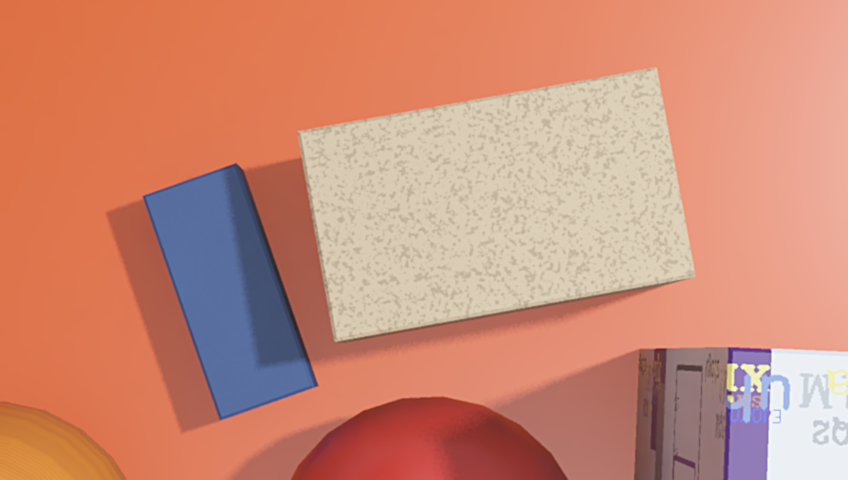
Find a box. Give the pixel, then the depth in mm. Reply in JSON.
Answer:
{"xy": [496, 205], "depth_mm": 486}

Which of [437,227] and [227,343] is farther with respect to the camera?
[227,343]

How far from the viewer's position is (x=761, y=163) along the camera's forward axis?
54.6 centimetres

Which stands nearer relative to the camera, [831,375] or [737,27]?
[831,375]

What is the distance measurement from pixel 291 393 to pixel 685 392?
11.9 centimetres

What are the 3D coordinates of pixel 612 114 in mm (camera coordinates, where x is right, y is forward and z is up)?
(44, 487, 29)

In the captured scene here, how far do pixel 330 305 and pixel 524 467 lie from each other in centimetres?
5.9

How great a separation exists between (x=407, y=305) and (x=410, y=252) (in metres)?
0.012

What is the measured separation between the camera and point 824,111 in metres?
0.547

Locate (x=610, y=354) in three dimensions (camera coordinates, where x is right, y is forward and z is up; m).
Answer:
(0.049, 0.543, -0.030)

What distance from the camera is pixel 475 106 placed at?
0.487m

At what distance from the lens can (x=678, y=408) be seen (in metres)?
0.453

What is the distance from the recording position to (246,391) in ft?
1.709

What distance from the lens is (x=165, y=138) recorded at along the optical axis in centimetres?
54.7

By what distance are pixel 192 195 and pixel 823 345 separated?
16.8 cm

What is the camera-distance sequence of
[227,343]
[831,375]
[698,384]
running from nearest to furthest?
[831,375] → [698,384] → [227,343]

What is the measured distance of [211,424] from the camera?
54.2 cm

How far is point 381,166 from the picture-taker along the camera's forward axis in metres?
0.486
